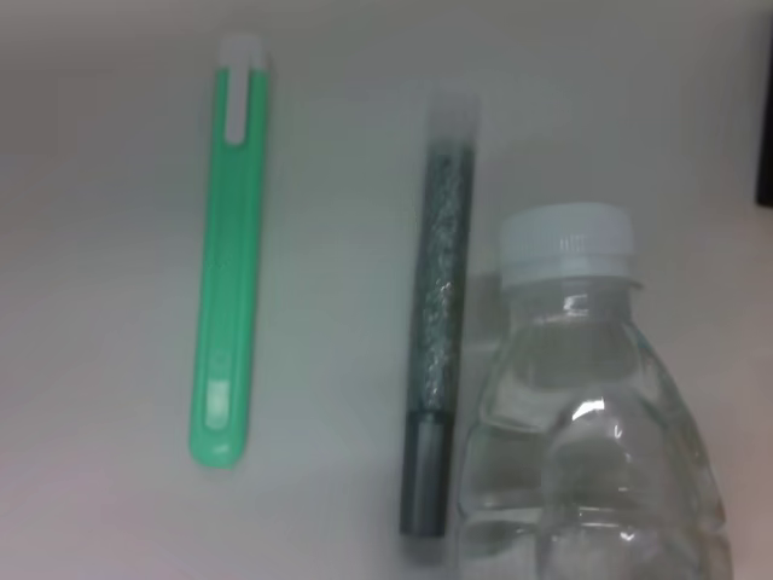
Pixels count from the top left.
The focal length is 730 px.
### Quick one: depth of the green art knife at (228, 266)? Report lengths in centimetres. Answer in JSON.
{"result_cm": 21.6}

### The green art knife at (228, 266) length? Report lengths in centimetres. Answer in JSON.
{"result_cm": 13.3}

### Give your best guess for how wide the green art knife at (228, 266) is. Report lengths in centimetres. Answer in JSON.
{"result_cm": 1.7}

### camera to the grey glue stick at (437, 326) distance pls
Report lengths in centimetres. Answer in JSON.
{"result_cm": 21.4}

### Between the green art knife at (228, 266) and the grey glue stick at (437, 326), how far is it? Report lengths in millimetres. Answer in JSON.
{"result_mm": 64}

